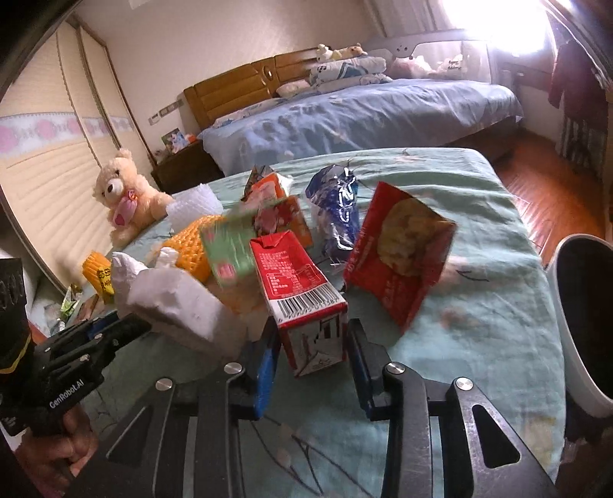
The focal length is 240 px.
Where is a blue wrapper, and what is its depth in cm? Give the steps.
Position in the image: (330, 190)
Opposite edges: (313, 214), (358, 212)
Size in pixels = sqrt((358 - 313)**2 + (214 - 212)**2) = 45 px
Physical size ~ 3.9 cm
Distance from the camera = focal length * physical size / size in pixels = 240 * 3.9 / 45 = 20.8 cm
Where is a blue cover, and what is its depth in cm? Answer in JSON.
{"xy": [401, 113], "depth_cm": 55.6}
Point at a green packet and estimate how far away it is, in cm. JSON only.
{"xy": [224, 239], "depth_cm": 18.0}
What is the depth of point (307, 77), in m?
2.006
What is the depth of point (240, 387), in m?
0.076
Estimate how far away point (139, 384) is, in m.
0.160
